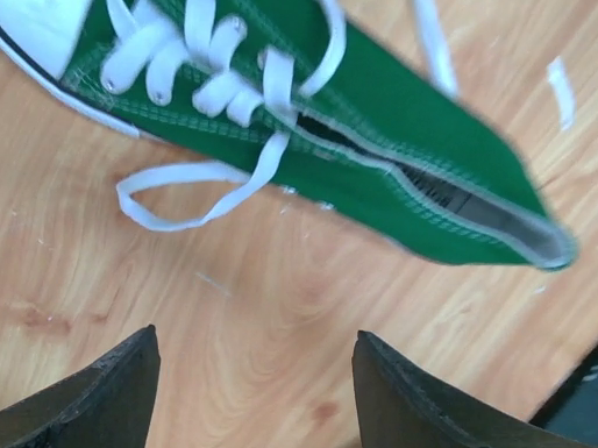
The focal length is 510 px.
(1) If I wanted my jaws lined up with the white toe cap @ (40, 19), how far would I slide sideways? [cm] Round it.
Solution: left 8 cm
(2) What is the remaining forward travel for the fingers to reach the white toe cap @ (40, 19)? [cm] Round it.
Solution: approximately 11 cm
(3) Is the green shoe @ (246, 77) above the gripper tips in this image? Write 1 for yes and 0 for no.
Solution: 1
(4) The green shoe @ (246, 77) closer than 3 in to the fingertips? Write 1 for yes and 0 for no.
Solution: 0
